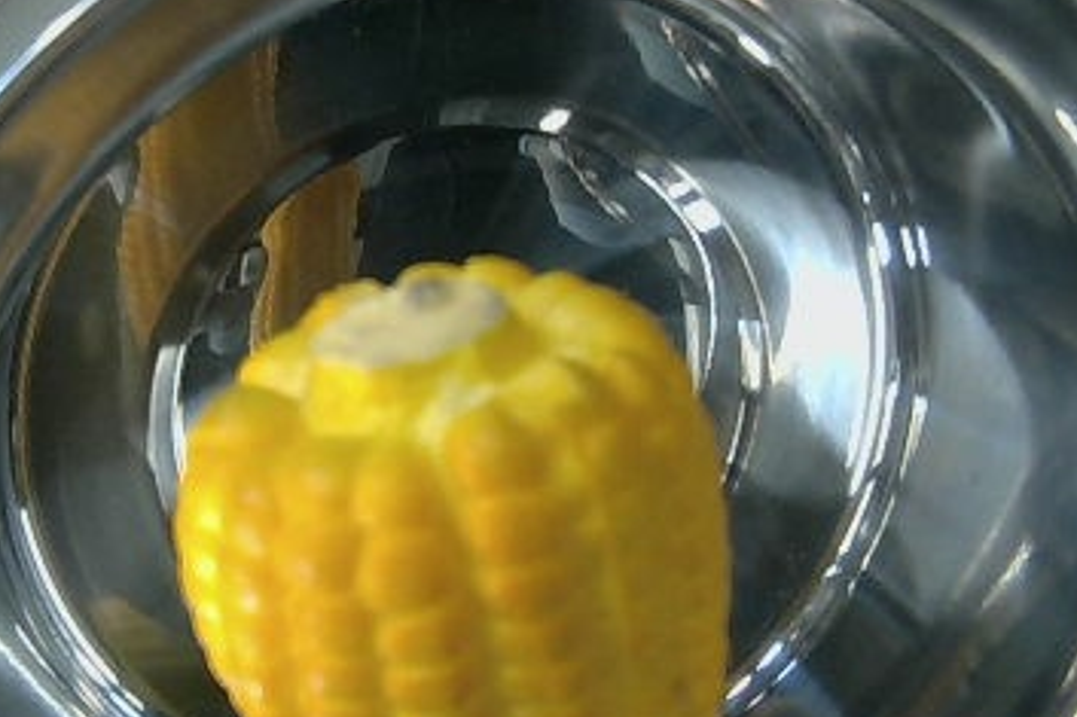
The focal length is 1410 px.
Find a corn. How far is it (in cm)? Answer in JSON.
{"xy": [450, 511], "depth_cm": 11.2}
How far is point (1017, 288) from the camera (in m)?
0.258
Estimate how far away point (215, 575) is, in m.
0.116
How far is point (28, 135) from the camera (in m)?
0.183
